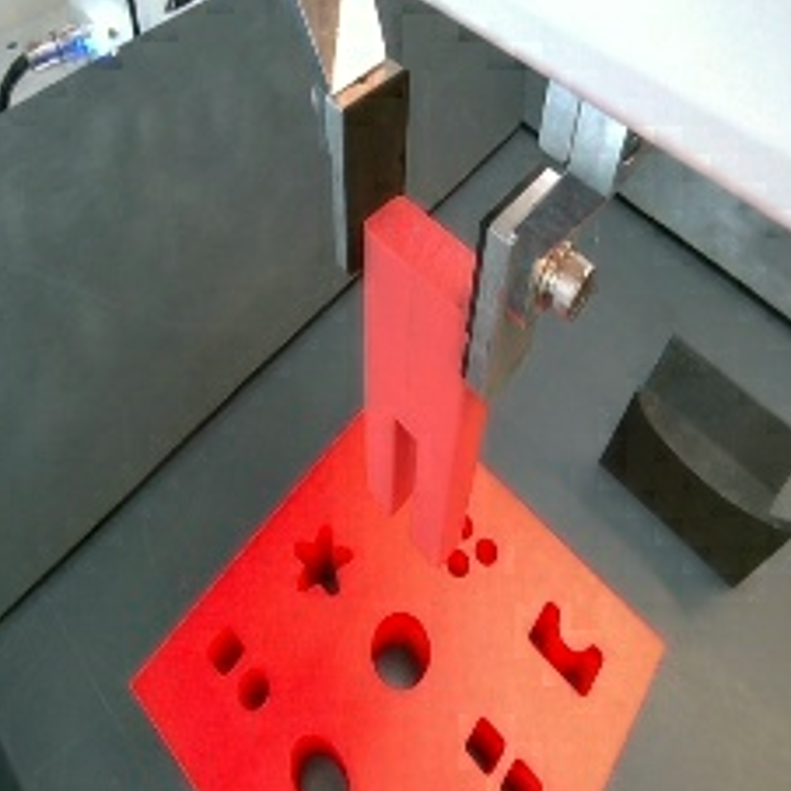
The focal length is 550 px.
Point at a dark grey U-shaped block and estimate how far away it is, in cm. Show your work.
Pixel: (705, 449)
Edge pixels: (664, 523), (760, 403)
Apparent size = √((760 - 664)² + (523 - 403)²) = 154 px
True size ≈ 11.5 cm
Distance from the camera = focal length · true size / apparent size = 550 · 11.5 / 154 = 41.1 cm
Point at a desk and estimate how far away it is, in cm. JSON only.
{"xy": [743, 712], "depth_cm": 36.8}
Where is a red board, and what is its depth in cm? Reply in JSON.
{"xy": [411, 642], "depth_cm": 35.5}
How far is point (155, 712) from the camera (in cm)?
30.8
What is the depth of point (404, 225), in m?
0.16
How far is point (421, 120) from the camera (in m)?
0.52
